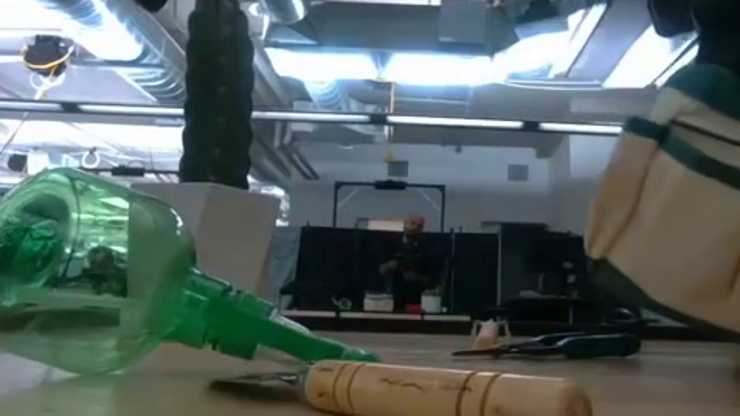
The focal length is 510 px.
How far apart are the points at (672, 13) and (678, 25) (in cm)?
1.4
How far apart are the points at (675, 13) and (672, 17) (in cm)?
0.5
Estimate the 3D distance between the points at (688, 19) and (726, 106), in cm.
8.7
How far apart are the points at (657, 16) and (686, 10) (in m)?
0.022
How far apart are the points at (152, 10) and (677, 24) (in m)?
0.425
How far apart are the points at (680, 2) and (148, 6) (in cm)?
41.8
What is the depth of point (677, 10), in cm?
41.4
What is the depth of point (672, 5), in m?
0.411
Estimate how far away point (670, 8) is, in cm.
41.4
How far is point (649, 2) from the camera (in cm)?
41.2
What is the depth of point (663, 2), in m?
0.411
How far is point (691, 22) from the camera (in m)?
0.420
